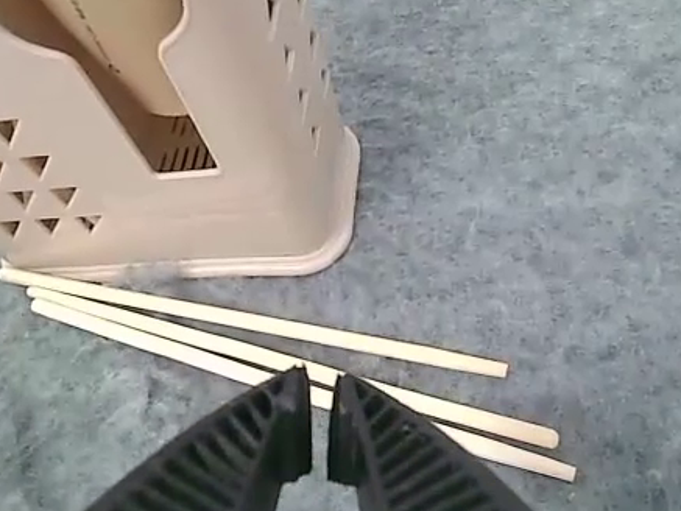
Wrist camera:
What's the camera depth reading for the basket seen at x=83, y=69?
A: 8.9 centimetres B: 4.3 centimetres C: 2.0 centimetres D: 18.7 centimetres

D

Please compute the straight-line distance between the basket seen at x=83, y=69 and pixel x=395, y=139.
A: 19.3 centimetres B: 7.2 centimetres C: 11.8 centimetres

C

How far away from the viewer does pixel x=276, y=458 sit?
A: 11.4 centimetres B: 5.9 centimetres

A

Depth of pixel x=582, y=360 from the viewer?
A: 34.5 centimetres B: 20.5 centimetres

B

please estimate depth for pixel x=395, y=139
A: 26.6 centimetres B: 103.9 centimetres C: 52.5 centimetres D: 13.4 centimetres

A

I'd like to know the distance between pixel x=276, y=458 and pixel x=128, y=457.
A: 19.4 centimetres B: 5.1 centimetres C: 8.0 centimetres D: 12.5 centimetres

D

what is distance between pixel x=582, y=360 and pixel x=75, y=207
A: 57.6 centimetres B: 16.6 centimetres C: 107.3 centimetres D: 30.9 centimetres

B

